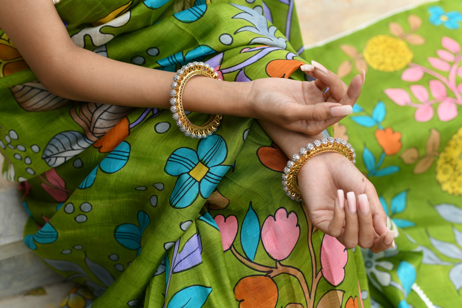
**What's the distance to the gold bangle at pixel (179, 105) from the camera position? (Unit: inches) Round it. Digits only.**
20

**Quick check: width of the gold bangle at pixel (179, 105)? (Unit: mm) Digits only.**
78

